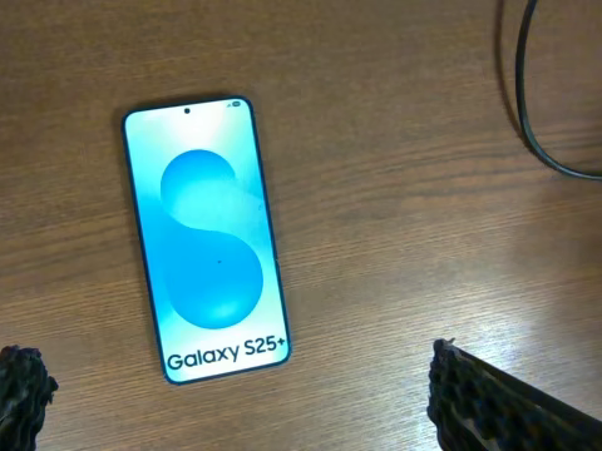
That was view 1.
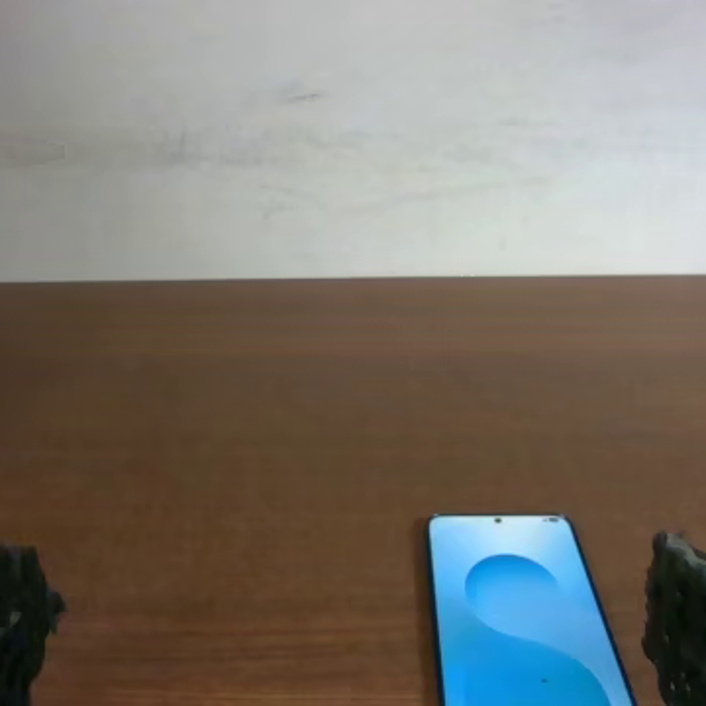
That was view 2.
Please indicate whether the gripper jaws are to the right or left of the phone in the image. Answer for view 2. Left.
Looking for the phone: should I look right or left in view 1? Left.
